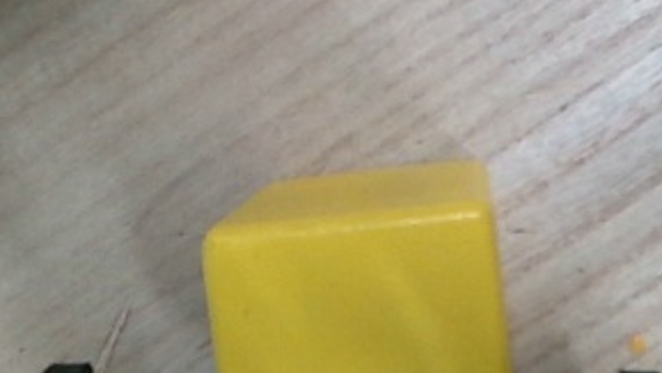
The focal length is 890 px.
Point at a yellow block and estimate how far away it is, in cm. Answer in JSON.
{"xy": [353, 282], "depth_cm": 14.5}
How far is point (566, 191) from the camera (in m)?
0.192
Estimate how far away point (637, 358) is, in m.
0.194
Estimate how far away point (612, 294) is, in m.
0.193
